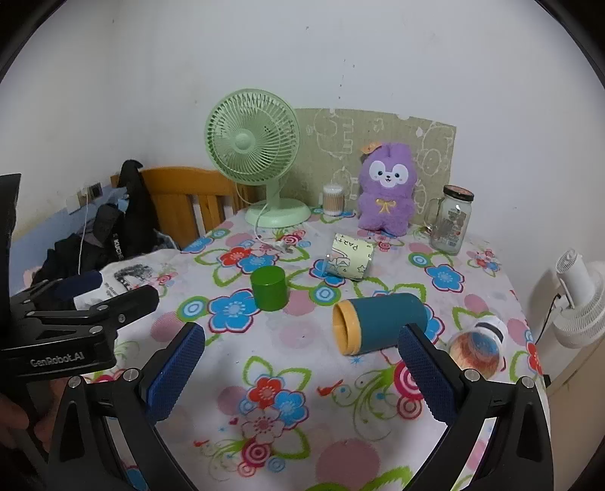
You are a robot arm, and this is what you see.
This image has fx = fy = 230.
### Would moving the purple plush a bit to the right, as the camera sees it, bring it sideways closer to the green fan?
No.

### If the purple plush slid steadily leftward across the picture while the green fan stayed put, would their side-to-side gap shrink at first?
Yes.

